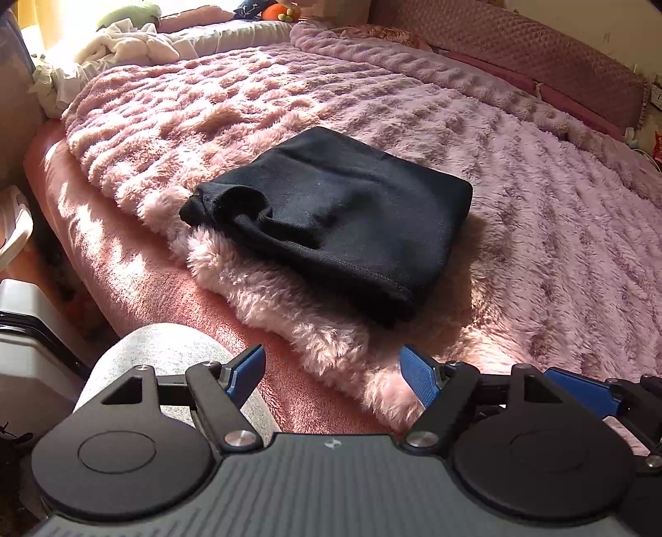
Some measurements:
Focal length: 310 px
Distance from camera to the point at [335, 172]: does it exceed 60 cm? Nope.
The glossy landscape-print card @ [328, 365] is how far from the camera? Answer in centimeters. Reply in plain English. I can't find the glossy landscape-print card in this picture.
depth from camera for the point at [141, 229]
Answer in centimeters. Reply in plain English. I'd say 29.6 cm.
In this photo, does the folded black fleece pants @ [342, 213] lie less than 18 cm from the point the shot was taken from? Nope.
